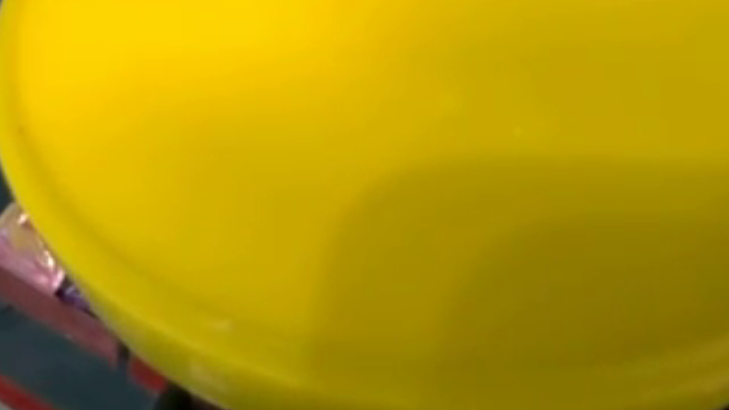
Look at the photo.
The additional distance from the camera to pixel (120, 404), beyond pixel (215, 118), is 41.6 in.
The additional distance from the camera to pixel (58, 319), beyond pixel (493, 219), is 28.6 in.
Pixel (472, 109) is at a depth of 2.2 in.
From the viewpoint of this photo, pixel (394, 210) is 2.1 in away.
